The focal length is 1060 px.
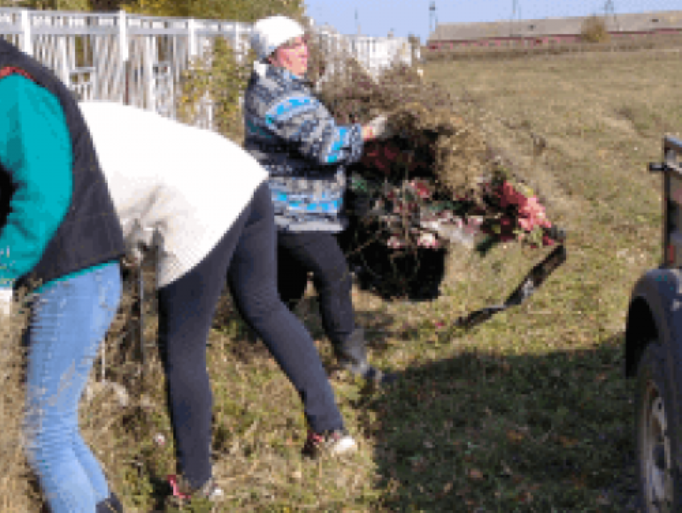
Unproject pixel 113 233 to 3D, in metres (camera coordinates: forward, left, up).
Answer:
(3.23, 0.68, 0.07)

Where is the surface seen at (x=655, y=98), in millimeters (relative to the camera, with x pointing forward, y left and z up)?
(23911, -7275, 3638)

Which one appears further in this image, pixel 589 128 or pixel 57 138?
pixel 589 128

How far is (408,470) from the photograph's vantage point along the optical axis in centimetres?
450

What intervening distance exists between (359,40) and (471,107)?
1957 centimetres

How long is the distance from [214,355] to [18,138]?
8.86 ft

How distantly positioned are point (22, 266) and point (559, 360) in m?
3.53

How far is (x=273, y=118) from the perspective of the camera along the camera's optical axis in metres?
4.80

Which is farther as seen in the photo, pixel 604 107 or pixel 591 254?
pixel 604 107

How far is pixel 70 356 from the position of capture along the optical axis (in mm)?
3226

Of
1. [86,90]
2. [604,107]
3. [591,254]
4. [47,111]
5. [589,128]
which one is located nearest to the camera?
[47,111]

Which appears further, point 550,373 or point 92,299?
point 550,373

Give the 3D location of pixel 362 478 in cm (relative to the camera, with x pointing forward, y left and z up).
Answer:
(433, -9, -88)

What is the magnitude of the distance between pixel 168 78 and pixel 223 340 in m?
7.19

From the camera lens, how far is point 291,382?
4.71m

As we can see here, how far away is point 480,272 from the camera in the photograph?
25.2 ft

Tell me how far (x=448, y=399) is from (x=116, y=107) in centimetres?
241

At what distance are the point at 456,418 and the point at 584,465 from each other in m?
0.74

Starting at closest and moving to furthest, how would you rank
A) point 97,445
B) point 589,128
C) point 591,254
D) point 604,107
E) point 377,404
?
point 97,445 < point 377,404 < point 591,254 < point 589,128 < point 604,107

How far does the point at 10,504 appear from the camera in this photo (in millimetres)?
2993

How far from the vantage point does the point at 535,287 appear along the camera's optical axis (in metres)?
5.81

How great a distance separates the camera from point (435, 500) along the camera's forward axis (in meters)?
4.23

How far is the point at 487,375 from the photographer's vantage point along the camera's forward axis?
18.5 feet
